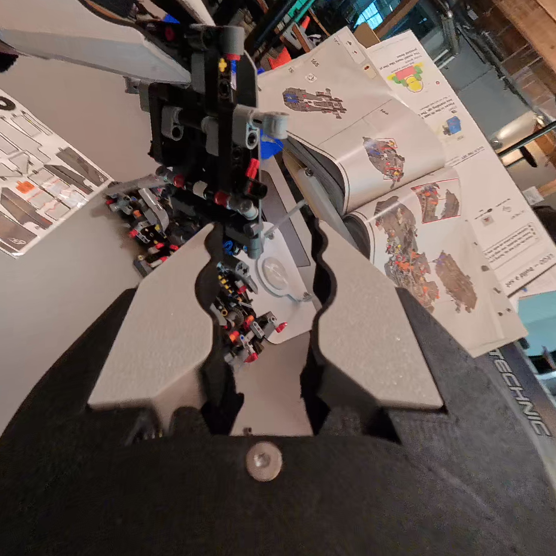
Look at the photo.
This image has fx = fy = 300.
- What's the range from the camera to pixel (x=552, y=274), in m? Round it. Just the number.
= 0.54
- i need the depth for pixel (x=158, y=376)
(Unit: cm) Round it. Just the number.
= 7
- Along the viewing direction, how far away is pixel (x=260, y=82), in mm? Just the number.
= 409
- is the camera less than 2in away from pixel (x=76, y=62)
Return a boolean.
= false
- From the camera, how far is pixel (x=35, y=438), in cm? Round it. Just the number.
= 6
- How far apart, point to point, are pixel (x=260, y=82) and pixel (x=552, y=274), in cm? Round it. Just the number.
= 58
